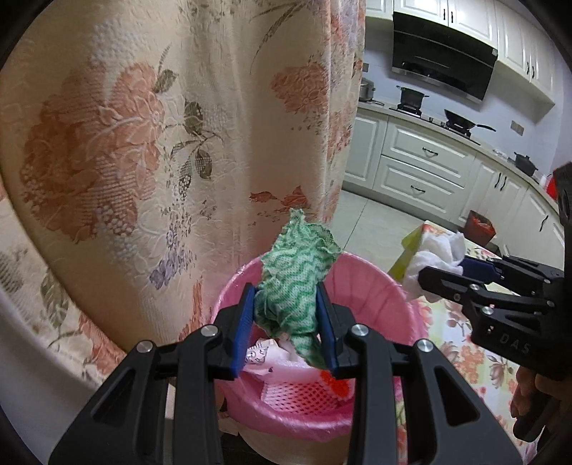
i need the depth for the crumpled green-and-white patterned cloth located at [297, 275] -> About 11.5 centimeters from the camera.
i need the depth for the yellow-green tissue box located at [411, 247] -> About 54.2 centimeters from the camera.
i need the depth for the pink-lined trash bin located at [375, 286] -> About 28.6 centimeters from the camera.
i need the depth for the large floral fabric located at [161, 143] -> About 11.7 centimeters from the camera.
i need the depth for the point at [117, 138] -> About 7.5 centimeters from the camera.
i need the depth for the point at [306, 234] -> About 13.5 centimeters from the camera.
